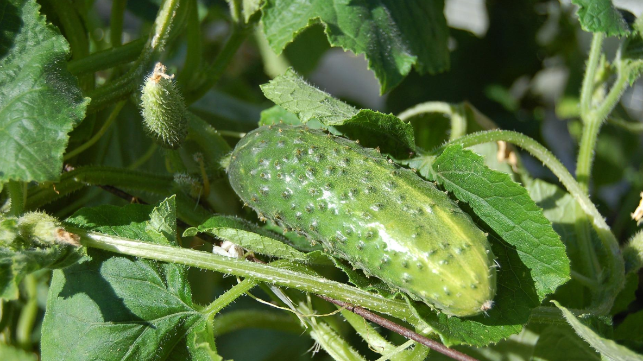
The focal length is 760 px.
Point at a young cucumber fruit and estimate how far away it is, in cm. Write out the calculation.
Position in the image: (366, 213)
Edge pixels: (239, 142), (493, 286)
Apparent span = √((493 - 239)² + (286 - 142)²) = 292 px
Real span ≈ 9.5 cm
Distance from the camera = focal length · real span / apparent span = 760 · 9.5 / 292 = 24.7 cm
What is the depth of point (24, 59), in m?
0.252
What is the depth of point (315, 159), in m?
0.256
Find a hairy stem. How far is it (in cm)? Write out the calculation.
Position in the image: (247, 270)
Edge pixels: (69, 229), (414, 316)
Apparent span = √((414 - 69)² + (316 - 229)²) = 356 px
Real span ≈ 11.9 cm
Distance from the camera = focal length · real span / apparent span = 760 · 11.9 / 356 = 25.4 cm
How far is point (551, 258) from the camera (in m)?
0.251
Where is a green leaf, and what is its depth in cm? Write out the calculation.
Position in the image: (337, 115)
Edge pixels: (261, 87), (414, 144)
Apparent span = √((414 - 261)² + (144 - 87)²) = 163 px
Real span ≈ 6.0 cm
Distance from the camera = focal length · real span / apparent span = 760 · 6.0 / 163 = 28.0 cm
